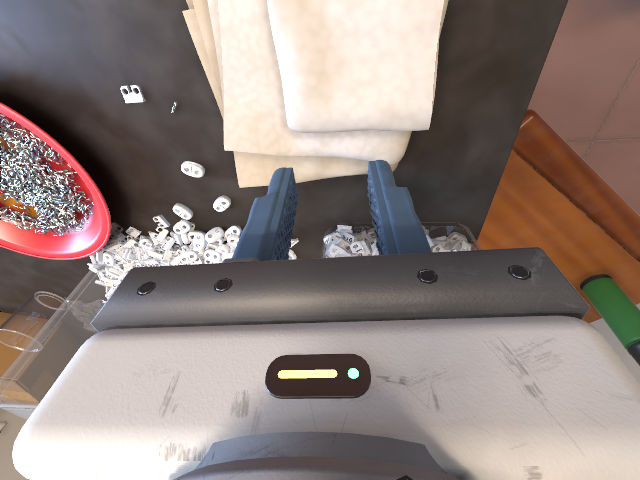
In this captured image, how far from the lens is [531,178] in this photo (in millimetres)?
651

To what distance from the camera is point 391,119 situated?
227 mm

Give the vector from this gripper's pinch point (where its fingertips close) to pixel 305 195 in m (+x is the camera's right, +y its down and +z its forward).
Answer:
(-0.022, -0.017, 0.169)

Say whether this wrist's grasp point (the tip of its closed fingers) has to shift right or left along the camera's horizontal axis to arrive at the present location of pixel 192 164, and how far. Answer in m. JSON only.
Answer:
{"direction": "left", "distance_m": 0.137}

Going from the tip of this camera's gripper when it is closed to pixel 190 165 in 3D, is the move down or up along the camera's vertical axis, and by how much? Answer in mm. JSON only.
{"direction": "up", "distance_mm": 44}

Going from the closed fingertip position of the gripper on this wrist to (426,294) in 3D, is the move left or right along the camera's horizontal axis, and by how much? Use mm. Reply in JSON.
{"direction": "right", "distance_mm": 18}

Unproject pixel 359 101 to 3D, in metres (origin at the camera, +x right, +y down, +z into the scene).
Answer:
(0.030, -0.104, 0.223)

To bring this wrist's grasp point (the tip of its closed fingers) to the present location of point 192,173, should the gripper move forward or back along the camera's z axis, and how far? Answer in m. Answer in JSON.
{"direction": "forward", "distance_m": 0.149}

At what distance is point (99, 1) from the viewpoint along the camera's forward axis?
0.222 metres

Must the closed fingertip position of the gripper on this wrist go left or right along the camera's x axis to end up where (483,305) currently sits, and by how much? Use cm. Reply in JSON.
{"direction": "right", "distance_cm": 2.8}

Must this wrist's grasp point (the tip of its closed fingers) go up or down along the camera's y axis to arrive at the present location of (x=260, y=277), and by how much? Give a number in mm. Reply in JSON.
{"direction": "down", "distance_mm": 42}

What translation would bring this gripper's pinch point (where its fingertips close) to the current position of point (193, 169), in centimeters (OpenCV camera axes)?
(-13.7, -4.1, 14.5)

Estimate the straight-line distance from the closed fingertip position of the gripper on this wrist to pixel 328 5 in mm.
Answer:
122

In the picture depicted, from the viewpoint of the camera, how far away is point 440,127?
0.889ft

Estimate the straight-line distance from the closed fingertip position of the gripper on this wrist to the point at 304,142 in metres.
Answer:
0.114

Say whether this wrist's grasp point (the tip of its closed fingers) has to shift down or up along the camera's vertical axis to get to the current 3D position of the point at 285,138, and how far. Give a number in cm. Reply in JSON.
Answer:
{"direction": "up", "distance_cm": 5.7}

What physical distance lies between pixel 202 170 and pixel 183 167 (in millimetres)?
19

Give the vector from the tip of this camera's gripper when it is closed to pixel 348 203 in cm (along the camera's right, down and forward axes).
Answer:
(2.6, -0.9, 17.3)

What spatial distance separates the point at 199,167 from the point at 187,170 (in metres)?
0.017
